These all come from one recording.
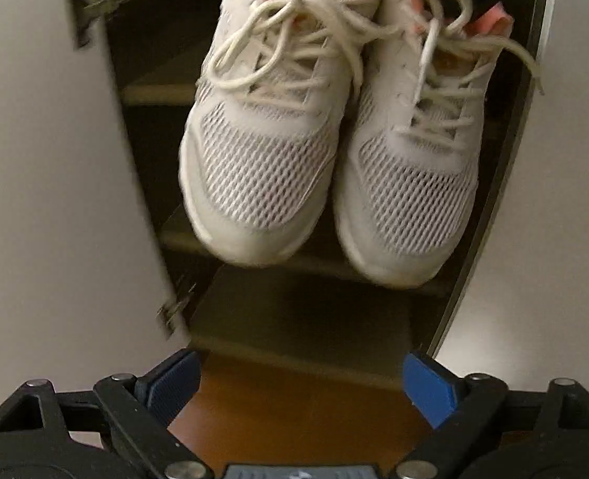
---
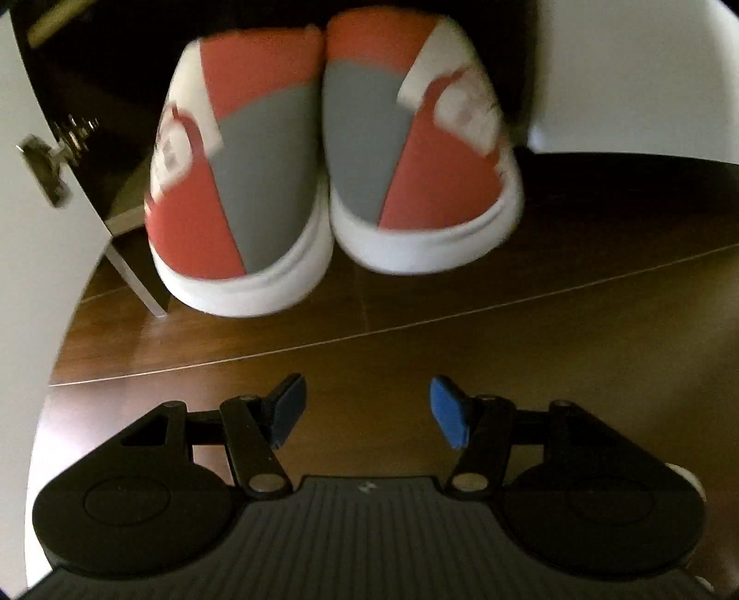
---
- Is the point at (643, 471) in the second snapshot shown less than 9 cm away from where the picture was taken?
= Yep.
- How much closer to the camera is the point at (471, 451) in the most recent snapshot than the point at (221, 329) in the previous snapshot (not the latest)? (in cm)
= 46.8
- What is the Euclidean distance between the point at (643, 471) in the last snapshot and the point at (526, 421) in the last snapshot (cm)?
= 4.1
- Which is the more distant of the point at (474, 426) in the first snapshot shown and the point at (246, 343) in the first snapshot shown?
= point at (246, 343) in the first snapshot shown
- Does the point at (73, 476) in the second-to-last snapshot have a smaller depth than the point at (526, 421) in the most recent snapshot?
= Yep.
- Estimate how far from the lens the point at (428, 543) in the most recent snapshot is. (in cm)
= 4.5
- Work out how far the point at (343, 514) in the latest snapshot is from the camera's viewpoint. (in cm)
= 5.3
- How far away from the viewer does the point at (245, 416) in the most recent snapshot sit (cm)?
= 9.1
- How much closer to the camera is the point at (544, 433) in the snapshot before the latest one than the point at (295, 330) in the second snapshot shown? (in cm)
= 24.2
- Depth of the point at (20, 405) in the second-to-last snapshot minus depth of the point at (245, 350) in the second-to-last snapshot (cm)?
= -44.9
